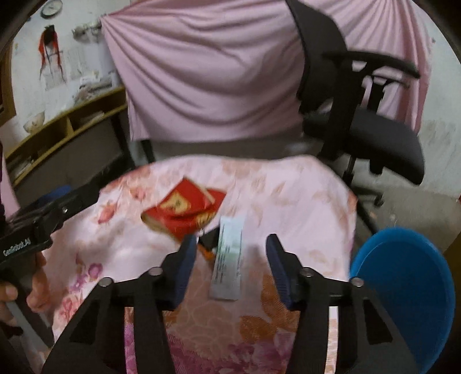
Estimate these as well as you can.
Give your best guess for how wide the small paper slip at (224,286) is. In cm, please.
2.2cm

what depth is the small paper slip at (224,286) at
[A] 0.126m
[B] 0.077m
A

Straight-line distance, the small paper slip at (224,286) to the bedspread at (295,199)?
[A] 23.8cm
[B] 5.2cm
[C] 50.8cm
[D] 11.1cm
D

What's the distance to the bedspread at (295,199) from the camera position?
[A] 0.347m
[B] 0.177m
B

